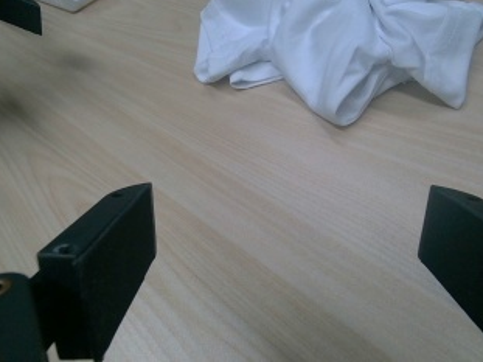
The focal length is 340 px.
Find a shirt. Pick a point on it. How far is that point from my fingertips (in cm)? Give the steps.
Where the fingertips would meet: at (280, 195), depth ≈ 11.2 cm
Shirt: at (345, 42), depth ≈ 18.9 cm
Ahead = object depth - fingertip depth = 18.9 - 11.2 = 7.7 cm
Right of the fingertips ≈ 4.2 cm
Down from the fingertips ≈ -8.1 cm
Straight-line distance = sqrt(ahead^2 + right^2 + down^2) = sqrt(7.7^2 + 4.2^2 + (-8.1)^2) = 11.9 cm
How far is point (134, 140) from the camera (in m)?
0.229
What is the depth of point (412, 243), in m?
0.144
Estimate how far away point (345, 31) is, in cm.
19.3
